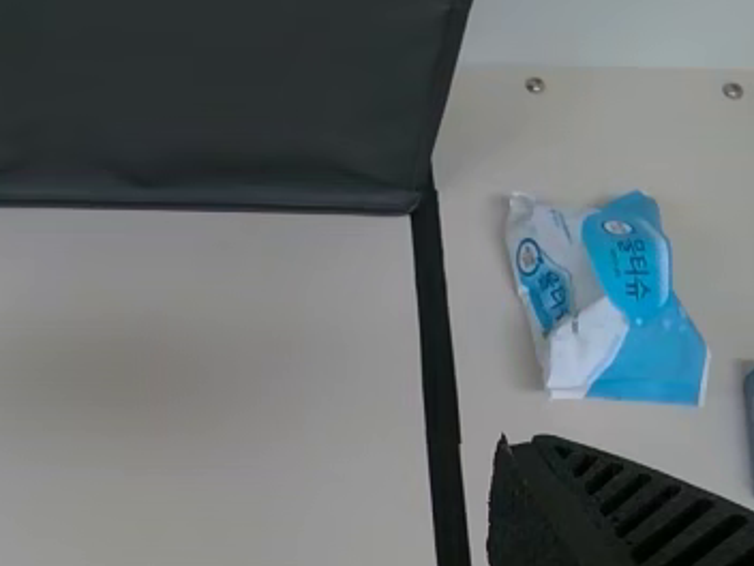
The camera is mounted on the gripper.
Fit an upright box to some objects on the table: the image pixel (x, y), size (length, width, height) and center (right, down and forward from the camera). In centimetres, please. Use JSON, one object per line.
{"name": "blue and white packet", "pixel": [607, 320], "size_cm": [13.8, 8.6, 6.7], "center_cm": [12.5, 0.6, 50.2]}

